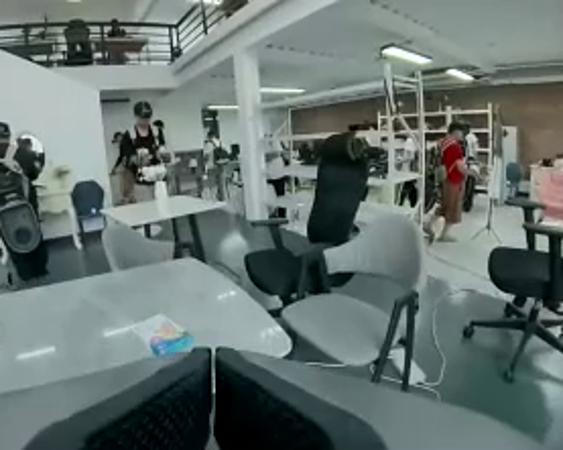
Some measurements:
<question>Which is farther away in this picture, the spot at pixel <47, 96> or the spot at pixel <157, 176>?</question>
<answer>That would be the spot at pixel <47, 96>.</answer>
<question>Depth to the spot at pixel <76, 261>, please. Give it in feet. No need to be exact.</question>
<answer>About 10 ft.</answer>
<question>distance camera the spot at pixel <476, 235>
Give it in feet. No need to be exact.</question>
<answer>Roughly 13 ft.</answer>
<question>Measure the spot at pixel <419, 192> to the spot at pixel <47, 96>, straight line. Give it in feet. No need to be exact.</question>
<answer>15 ft</answer>
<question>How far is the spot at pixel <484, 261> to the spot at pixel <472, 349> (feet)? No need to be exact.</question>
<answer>approx 6 ft</answer>
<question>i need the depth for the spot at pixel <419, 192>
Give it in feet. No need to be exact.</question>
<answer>Maybe 10 ft.</answer>
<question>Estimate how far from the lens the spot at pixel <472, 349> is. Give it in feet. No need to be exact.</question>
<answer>5 ft from the camera.</answer>
